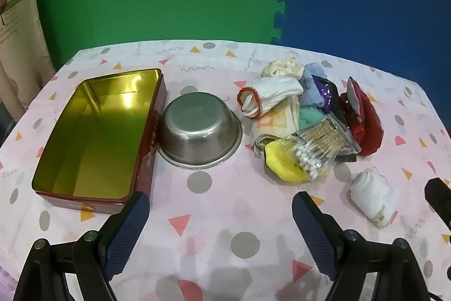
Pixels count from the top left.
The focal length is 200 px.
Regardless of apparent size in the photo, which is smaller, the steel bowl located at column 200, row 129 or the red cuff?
The red cuff.

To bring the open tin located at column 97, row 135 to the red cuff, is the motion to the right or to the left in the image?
Right.

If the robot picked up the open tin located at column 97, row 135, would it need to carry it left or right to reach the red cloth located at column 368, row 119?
Right.

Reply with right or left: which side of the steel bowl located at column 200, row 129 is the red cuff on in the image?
Right.

